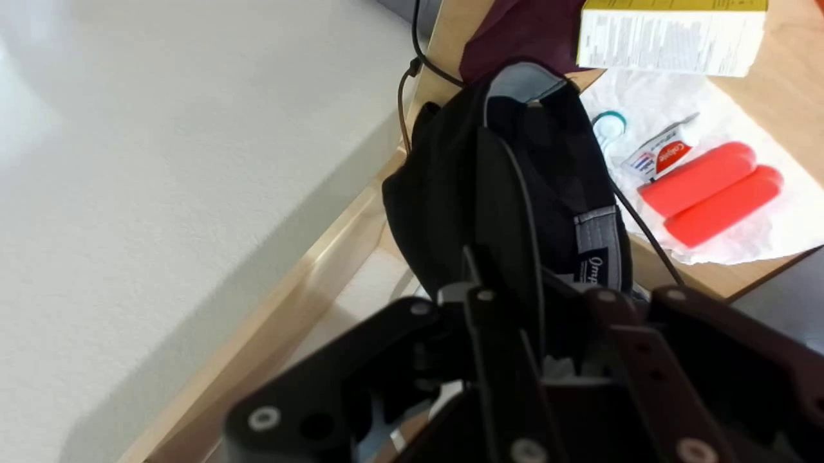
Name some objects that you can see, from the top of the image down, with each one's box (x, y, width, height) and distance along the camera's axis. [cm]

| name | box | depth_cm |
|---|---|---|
| yellow and white box | [577, 0, 191, 77] | 36.7 |
| dark maroon cloth | [459, 0, 126, 84] | 45.8 |
| white tissue paper | [581, 69, 243, 195] | 45.6 |
| Colgate toothpaste tube | [622, 114, 81, 68] | 47.6 |

